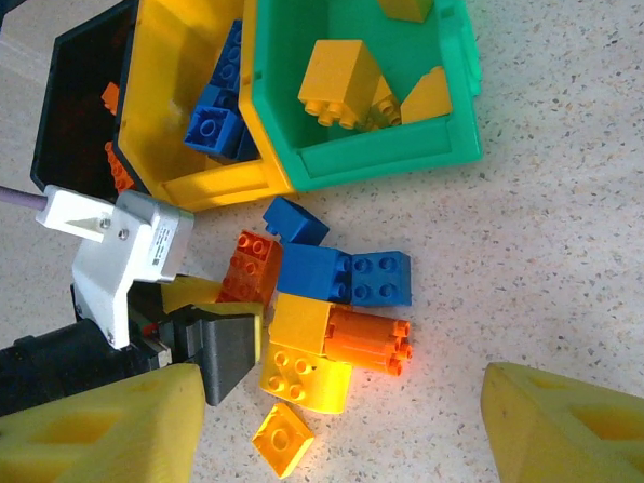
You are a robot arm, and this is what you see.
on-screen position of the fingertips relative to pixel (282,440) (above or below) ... Above.
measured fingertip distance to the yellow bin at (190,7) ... 354 mm.
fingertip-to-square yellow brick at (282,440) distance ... 204 mm.
